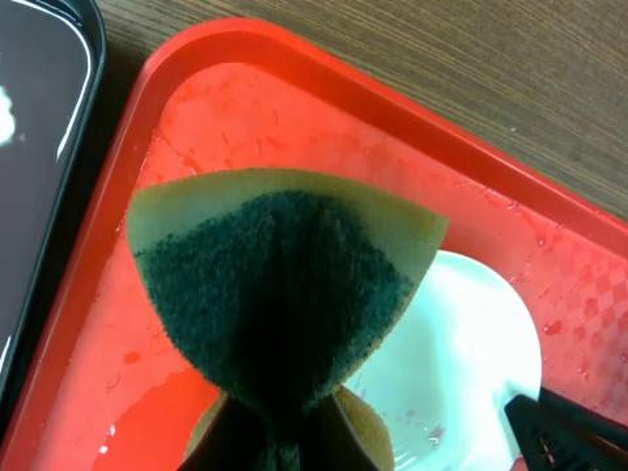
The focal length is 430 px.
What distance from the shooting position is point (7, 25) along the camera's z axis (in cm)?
15.0

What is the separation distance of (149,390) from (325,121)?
0.153 metres

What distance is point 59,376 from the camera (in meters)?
0.180

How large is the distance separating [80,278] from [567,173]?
0.267 meters

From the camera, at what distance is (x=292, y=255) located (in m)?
0.072

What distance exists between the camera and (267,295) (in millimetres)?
70

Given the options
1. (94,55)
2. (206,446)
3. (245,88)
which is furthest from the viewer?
(245,88)

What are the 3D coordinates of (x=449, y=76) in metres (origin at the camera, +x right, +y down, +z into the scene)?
(0.068, -0.081, 0.221)

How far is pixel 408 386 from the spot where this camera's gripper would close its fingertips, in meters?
0.168

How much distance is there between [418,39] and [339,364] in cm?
19.0

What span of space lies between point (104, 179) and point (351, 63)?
12.3 cm

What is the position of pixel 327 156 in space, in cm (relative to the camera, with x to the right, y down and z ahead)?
(0.6, -3.8, 20.4)

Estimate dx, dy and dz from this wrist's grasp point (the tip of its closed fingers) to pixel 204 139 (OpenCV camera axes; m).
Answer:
(-0.040, -0.076, 0.088)

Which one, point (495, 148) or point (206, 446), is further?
point (495, 148)

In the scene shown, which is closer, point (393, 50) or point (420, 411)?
point (393, 50)

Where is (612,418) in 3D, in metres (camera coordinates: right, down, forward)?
(0.213, 0.131, 0.317)

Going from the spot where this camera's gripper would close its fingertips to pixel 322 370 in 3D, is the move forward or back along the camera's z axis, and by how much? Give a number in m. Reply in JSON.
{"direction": "back", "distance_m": 0.027}

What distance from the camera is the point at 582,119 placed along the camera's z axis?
0.837 feet

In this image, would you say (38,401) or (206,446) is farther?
(38,401)

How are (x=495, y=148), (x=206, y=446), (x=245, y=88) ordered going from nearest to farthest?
(x=206, y=446)
(x=245, y=88)
(x=495, y=148)

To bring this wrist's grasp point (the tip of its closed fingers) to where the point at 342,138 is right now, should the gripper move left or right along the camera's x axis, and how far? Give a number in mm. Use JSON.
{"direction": "right", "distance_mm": 21}

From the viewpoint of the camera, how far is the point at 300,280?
7.0 cm

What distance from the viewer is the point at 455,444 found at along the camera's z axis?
0.260 metres

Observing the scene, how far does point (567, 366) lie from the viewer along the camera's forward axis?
0.289 meters

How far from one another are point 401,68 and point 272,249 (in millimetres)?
170

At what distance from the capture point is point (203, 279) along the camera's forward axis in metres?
0.069

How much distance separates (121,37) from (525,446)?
28.1 cm
